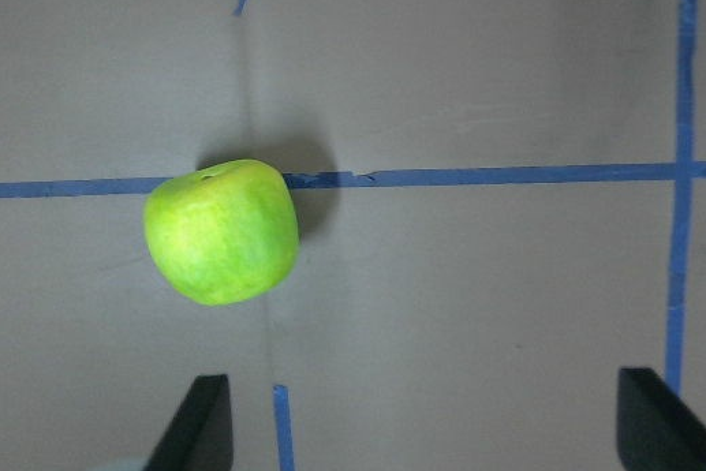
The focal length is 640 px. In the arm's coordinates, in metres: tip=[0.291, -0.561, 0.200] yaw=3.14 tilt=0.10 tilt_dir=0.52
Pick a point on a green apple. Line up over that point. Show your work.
Green apple: pixel (220, 221)
Spot straight below the gripper: (425, 194)
Error right in the image ≈ -0.103 m
Error up in the image ≈ 0.002 m
Image right, in the arm's axes = (cos(yaw), sin(yaw)) = (cos(3.14), sin(3.14)) = (-1.000, 0.002)
Image up, in the arm's axes = (-sin(yaw), cos(yaw)) = (-0.002, -1.000)
Move = error right · image right + error up · image up = -0.103 · (-1.000, 0.002) + 0.002 · (-0.002, -1.000) = (0.103, -0.002) m
New position = tip + move = (0.291, -0.561) + (0.103, -0.002) = (0.394, -0.563) m
Distance to move = √(0.103² + (-0.002)²) = 0.103 m
Lined up to begin with (within 0.02 m)? 0.103 ≥ 0.02, so no
